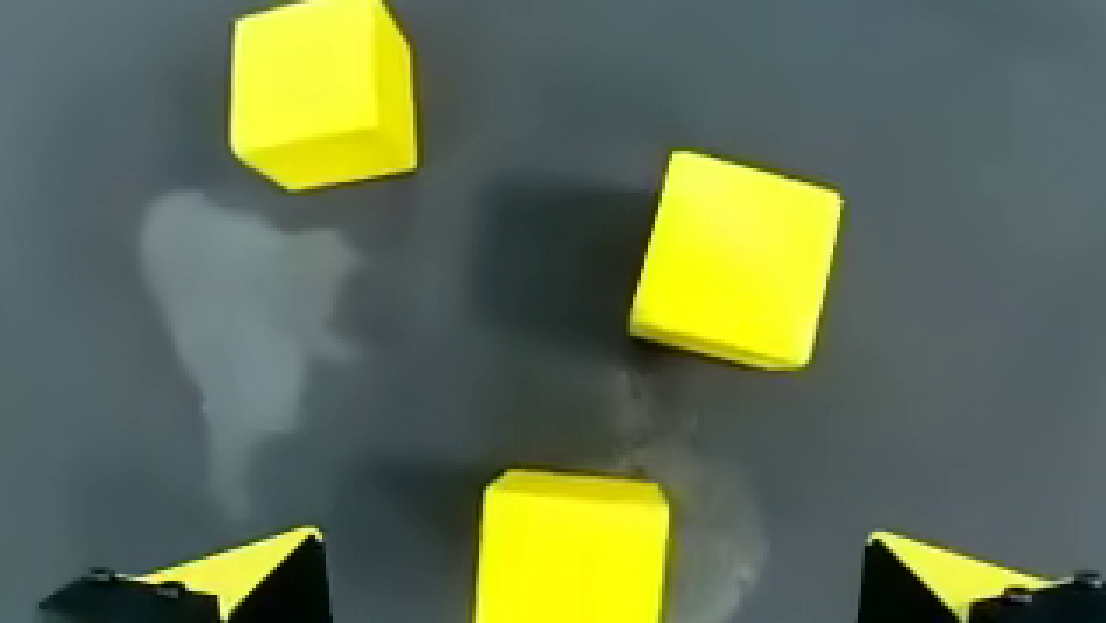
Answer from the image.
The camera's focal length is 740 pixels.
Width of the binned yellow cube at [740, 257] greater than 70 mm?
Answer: no
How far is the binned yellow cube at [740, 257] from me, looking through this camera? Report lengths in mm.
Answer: 120 mm
